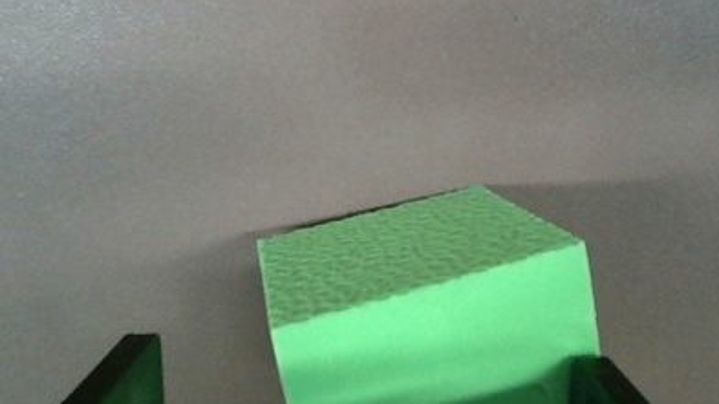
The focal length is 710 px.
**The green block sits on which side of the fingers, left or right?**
right

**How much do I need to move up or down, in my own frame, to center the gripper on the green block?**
2.6 cm up

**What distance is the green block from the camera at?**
13.1 cm

